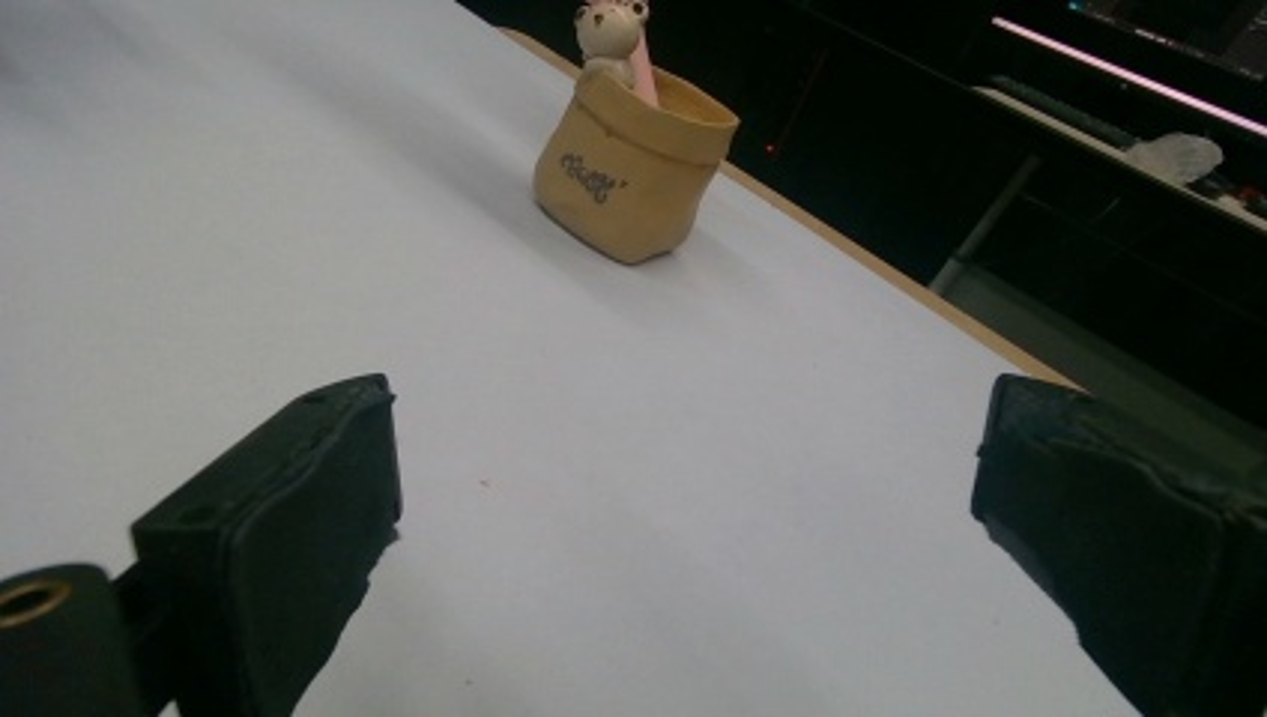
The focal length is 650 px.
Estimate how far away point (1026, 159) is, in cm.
140.7
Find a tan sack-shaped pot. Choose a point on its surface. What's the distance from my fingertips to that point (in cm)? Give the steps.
Where the fingertips would meet: pixel (683, 396), depth ≈ 11.2 cm
Tan sack-shaped pot: pixel (632, 156), depth ≈ 29.3 cm
Ahead = object depth − fingertip depth = 29.3 − 11.2 = 18.1 cm
Right of the fingertips ≈ -0.9 cm
Down from the fingertips ≈ -9.7 cm
Straight-line distance = √(ahead² + right² + down²) = √(18.1² + (-0.9)² + (-9.7)²) = 20.6 cm
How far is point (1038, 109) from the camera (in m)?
1.25
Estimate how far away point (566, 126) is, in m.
0.31
